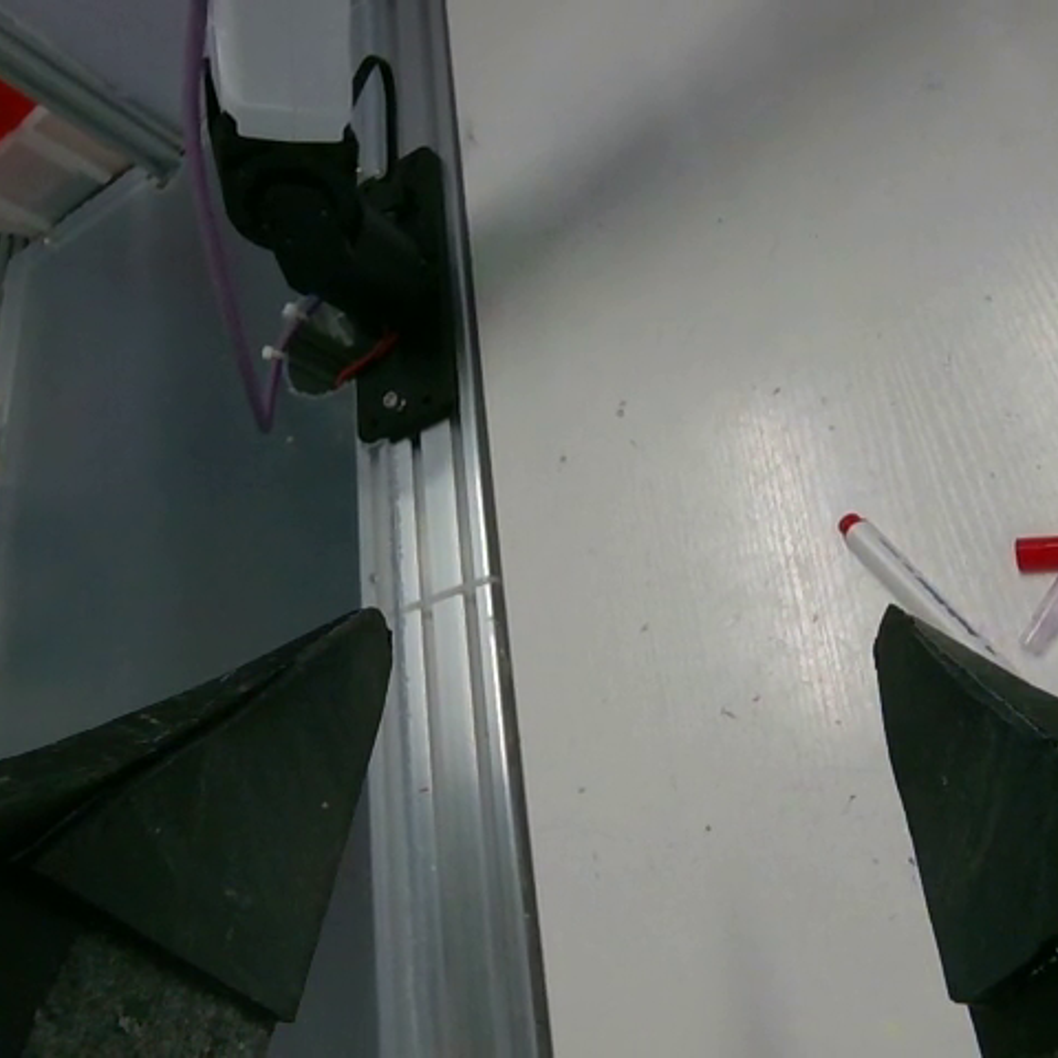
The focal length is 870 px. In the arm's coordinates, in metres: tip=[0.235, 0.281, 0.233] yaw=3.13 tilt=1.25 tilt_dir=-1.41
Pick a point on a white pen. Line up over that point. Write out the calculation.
White pen: pixel (918, 578)
Going straight down, the gripper lands at: (911, 738)
Error right in the picture ≈ 0.008 m
Error up in the picture ≈ 0.062 m
Picture right, in the arm's axes = (cos(yaw), sin(yaw)) = (cos(3.13), sin(3.13)) = (-1.000, 0.012)
Picture up, in the arm's axes = (-sin(yaw), cos(yaw)) = (-0.012, -1.000)
Move = error right × picture right + error up × picture up = 0.008 × (-1.000, 0.012) + 0.062 × (-0.012, -1.000) = (-0.009, -0.062) m
Target = tip + move = (0.235, 0.281) + (-0.009, -0.062) = (0.226, 0.219) m
Distance to move = √((-0.009)² + (-0.062)²) = 0.063 m
Lined up before moving (within 0.02 m)? 0.063 ≥ 0.02, so no
